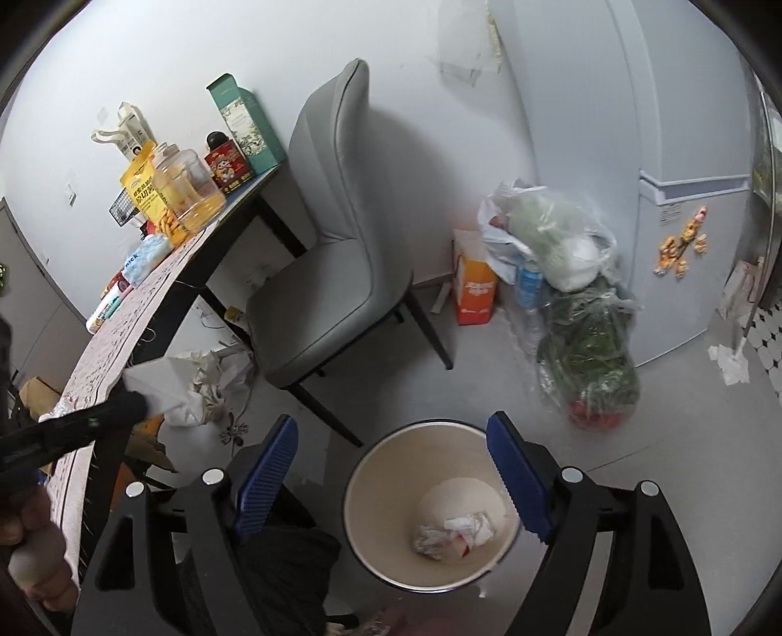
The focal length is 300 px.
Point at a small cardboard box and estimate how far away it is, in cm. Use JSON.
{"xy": [473, 277], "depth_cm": 92.2}
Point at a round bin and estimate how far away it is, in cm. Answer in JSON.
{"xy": [430, 473], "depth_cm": 53.2}
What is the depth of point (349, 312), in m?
0.652
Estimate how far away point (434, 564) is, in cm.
43.2
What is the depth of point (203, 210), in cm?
52.7
